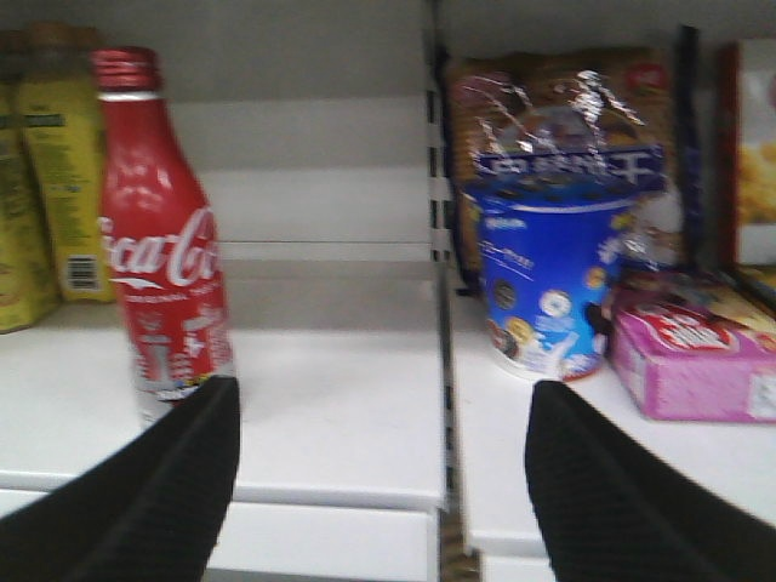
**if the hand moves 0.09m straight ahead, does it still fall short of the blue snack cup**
Yep.

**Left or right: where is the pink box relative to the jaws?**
Right.

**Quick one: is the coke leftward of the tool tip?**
Yep.

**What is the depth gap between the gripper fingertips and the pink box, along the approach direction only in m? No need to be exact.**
0.16m.

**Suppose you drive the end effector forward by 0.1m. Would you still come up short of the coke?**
Yep.

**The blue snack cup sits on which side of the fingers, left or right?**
Right.

